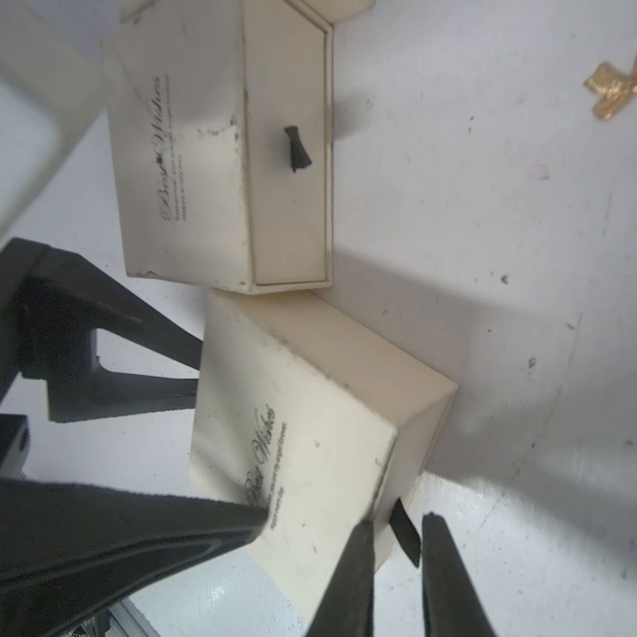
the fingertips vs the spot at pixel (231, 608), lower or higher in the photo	higher
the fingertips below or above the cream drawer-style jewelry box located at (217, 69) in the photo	below
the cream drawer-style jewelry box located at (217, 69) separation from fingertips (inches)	5.0
